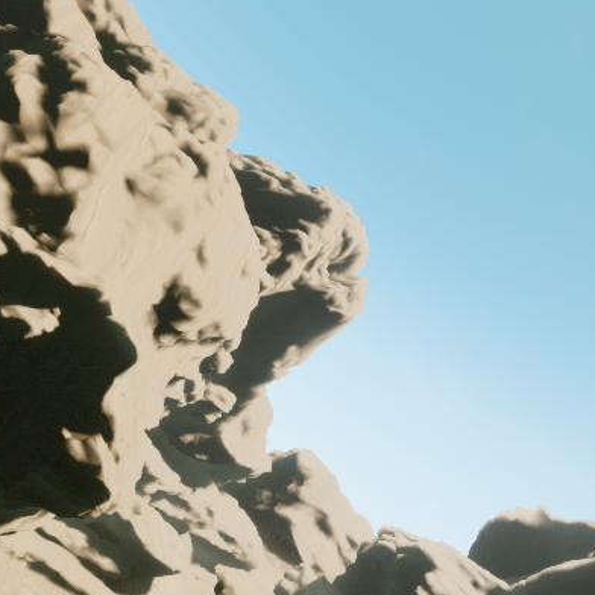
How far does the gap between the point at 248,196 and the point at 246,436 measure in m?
39.0

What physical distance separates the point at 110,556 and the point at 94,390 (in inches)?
1516

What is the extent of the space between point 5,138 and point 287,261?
32572 millimetres

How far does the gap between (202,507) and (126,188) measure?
51.8 metres

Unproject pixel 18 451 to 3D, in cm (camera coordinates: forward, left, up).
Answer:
(1974, 994, -531)

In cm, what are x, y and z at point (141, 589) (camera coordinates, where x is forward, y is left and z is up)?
(5217, 1424, -2685)

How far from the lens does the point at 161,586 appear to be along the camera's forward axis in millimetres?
56246

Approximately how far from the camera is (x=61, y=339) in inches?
798

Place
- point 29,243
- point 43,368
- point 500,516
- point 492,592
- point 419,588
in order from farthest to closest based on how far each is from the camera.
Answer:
point 500,516 → point 492,592 → point 419,588 → point 29,243 → point 43,368

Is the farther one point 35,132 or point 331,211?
point 331,211

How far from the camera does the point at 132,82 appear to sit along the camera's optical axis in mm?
38930

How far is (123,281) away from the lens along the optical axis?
2568cm

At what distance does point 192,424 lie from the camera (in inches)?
2844

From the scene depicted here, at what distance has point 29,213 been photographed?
2355 centimetres

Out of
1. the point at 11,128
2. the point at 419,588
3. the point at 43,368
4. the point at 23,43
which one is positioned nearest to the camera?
the point at 43,368

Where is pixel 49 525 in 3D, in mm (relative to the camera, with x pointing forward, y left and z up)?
(50339, 22178, -20088)

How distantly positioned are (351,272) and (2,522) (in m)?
48.4

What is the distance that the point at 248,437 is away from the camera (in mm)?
77192

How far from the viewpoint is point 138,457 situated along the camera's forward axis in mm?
32056

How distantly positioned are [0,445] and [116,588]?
123 ft

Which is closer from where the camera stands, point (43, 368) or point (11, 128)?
point (43, 368)

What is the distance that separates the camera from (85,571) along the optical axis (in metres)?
49.5

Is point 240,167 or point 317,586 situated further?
point 317,586
